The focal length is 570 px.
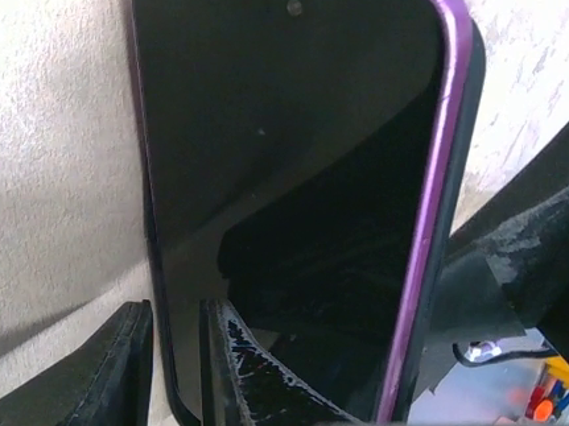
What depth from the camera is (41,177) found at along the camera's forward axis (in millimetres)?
124

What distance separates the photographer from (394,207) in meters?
0.109

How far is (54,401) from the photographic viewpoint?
3.00 inches

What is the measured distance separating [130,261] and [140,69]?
56 mm

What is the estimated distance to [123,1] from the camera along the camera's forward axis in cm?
12.6

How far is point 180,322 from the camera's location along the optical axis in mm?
162

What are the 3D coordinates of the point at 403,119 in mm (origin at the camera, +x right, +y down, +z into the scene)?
(20, -16, 101)

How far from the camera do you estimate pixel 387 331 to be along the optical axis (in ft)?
0.406

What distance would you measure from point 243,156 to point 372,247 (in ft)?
0.110

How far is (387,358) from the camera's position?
0.126 meters

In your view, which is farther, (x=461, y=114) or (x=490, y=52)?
(x=490, y=52)

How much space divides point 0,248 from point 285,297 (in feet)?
0.218

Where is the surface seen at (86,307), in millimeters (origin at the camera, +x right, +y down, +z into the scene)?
(-54, 26, 149)

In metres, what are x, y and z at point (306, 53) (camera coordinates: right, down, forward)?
(0.004, -0.029, 0.105)

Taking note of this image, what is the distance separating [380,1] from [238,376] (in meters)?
0.065

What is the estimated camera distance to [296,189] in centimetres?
11.9

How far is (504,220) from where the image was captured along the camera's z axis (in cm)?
15.7

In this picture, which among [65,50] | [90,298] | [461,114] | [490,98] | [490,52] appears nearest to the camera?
[461,114]

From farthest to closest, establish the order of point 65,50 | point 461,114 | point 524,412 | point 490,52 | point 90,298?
1. point 524,412
2. point 490,52
3. point 90,298
4. point 65,50
5. point 461,114

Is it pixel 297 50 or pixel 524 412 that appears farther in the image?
pixel 524 412

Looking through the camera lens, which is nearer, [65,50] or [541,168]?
[65,50]

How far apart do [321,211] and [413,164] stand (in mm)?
23

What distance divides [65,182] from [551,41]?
349 millimetres
